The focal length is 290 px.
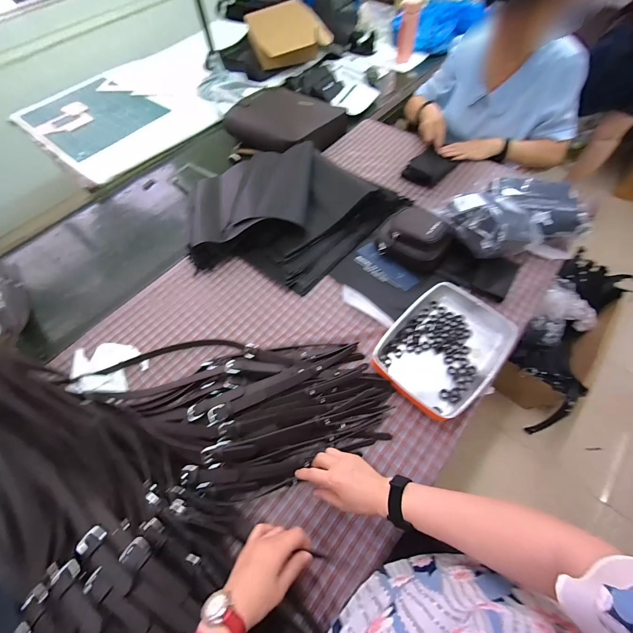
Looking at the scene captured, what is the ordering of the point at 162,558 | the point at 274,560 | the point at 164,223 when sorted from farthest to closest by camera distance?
the point at 164,223 > the point at 162,558 > the point at 274,560

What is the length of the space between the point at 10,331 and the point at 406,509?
97.7cm

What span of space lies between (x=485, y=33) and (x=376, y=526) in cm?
129.6

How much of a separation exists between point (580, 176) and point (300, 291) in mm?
1660

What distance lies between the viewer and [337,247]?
2.551ft

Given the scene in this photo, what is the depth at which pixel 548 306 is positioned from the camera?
3.960 ft

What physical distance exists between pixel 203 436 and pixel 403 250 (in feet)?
1.993

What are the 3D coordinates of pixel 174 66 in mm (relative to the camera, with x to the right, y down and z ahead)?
(-667, -1177, 1362)

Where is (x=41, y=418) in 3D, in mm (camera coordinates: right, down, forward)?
(-515, 190, 540)

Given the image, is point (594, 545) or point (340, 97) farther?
point (340, 97)

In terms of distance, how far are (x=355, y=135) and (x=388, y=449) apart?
1.020 metres

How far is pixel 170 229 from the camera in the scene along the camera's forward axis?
97.4 cm

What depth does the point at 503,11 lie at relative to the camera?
78.3 cm

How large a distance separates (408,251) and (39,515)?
35.10 inches

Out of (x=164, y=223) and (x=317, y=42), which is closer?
(x=164, y=223)

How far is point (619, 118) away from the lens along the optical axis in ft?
4.101

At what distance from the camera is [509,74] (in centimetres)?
86.2

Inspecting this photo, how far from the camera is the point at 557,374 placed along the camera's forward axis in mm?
1044

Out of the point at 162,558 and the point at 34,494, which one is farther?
the point at 34,494

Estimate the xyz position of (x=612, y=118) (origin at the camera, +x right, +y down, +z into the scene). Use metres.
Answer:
(1.308, -0.876, 1.279)

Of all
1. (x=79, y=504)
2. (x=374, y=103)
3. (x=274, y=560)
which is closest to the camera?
(x=274, y=560)

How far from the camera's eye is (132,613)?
1.254 feet

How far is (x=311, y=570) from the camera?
46.1 cm
